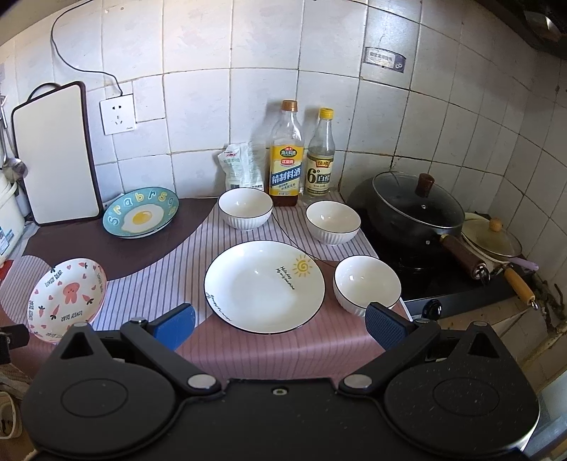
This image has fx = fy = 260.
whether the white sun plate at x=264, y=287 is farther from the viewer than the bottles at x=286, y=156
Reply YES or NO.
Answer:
NO
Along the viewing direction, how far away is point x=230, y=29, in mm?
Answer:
Maybe 409 millimetres.
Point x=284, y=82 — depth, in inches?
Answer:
20 inches or so.
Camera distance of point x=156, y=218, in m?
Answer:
Close to 0.58 metres.
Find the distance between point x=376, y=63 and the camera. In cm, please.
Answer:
I'd estimate 49 centimetres.
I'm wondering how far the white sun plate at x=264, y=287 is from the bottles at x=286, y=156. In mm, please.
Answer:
It comes to 301 millimetres.
